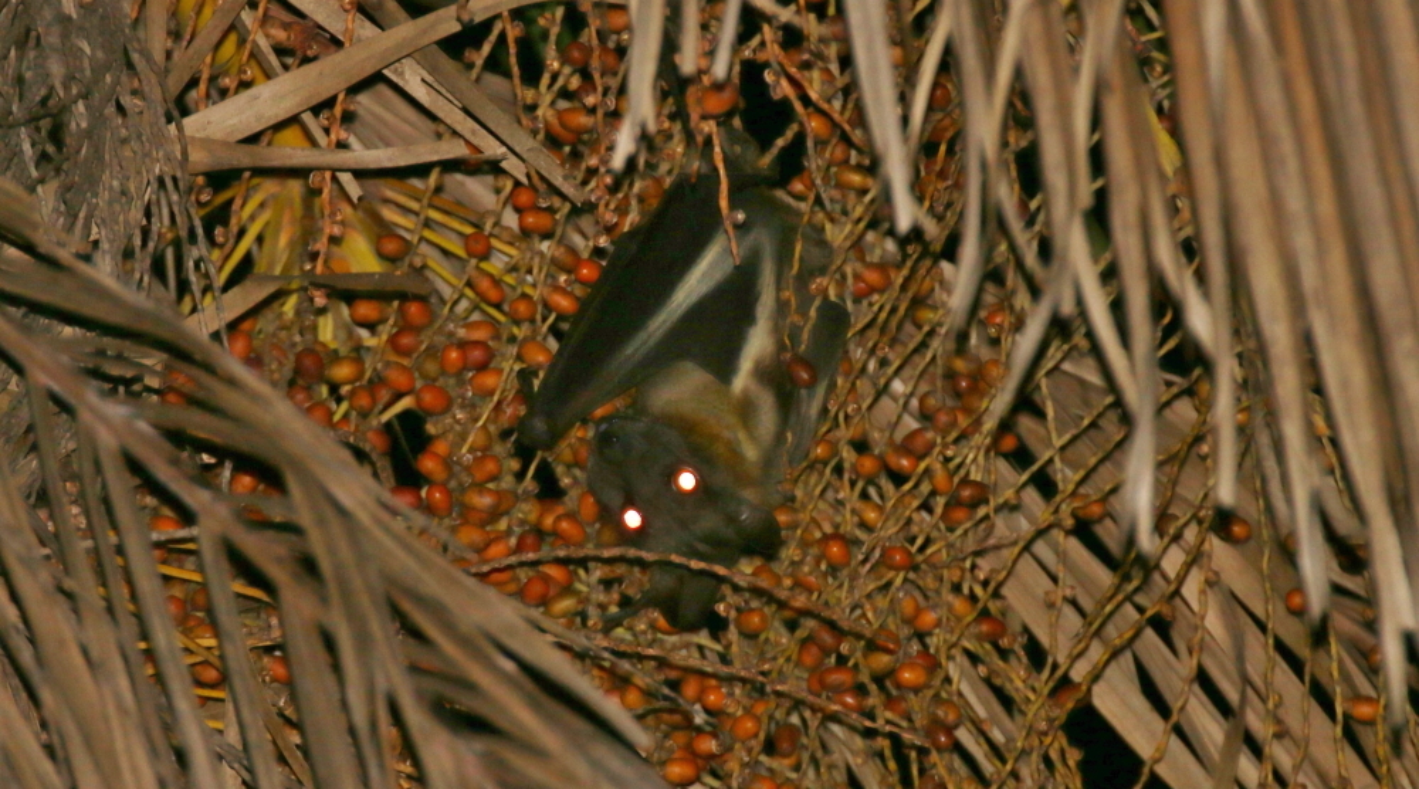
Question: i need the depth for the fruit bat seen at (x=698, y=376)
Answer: It's about 91.8 cm away.

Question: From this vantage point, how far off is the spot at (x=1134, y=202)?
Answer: Roughly 56.3 cm from the viewpoint.

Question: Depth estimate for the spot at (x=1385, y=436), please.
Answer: Somewhere near 56.1 cm.

